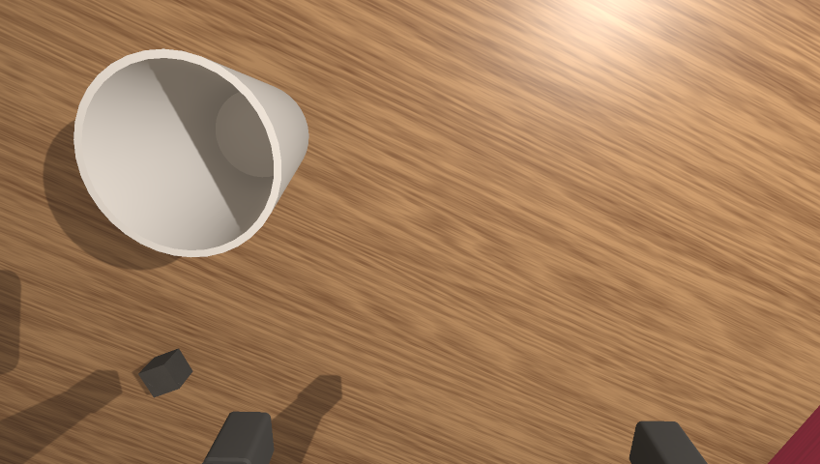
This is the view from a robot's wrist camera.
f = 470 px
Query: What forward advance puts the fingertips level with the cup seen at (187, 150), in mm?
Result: 150 mm
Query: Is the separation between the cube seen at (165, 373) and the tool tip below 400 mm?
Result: yes
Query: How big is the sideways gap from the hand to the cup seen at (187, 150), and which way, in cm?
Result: 12.7 cm left
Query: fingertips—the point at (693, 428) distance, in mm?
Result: 295 mm
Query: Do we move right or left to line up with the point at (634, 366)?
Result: right
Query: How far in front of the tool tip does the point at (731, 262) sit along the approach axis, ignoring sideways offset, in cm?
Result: 17.8 cm
